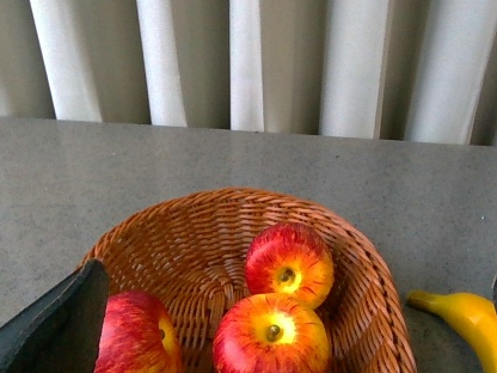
how far in front of the tool tip is the apple basket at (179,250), along the approach
[millimeters]
In the gripper's forward direction, the gap from the tips to the apple basket measures 259 millimetres.
How far is the apple basket laterally from where the fingertips are in millimeters?
The sideways correction needed to align the end effector with the apple basket is 73 millimetres left.
